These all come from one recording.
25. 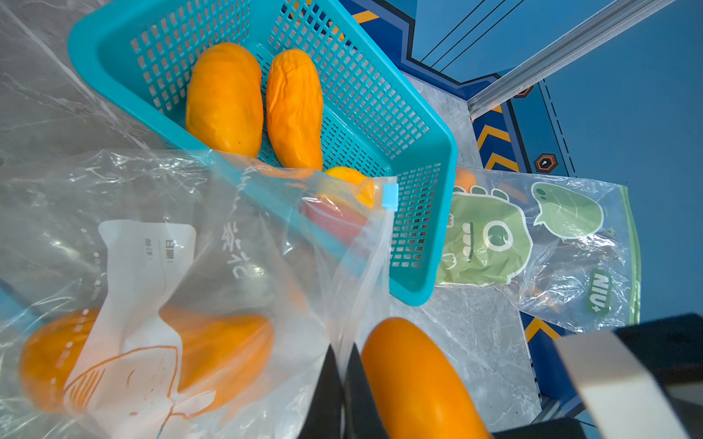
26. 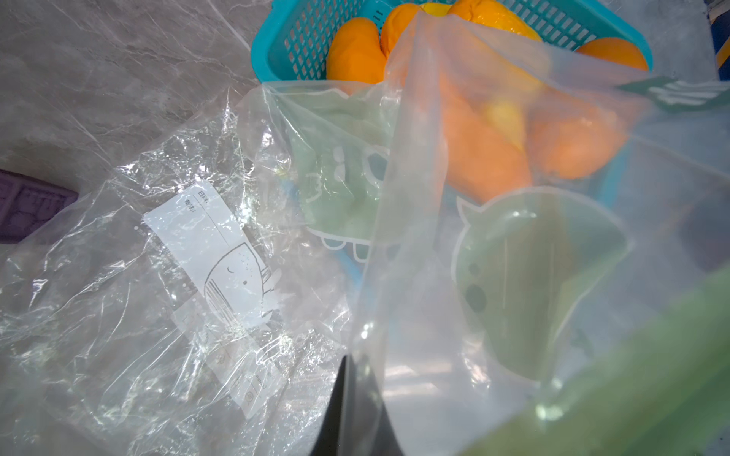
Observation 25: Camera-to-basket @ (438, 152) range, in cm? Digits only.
38.0

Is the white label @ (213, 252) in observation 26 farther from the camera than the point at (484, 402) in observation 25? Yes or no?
No.

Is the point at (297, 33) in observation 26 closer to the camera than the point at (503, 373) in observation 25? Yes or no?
Yes.

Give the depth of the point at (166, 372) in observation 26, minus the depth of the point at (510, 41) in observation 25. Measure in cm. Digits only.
-27.5

